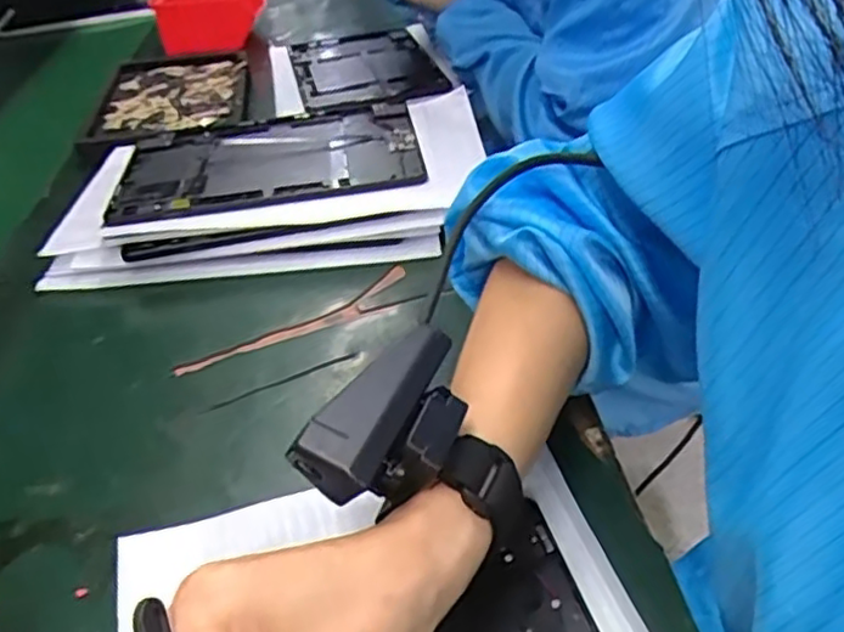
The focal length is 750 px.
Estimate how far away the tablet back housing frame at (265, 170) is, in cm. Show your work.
Endpoints: (114, 192), (420, 148)
Physical span ~ 25.3 cm
Span in the image = sqrt((420 - 114)**2 + (192 - 148)**2) = 309 px
Distance from the camera = focal length * physical span / span in the image = 750 * 25.3 / 309 = 61.4 cm
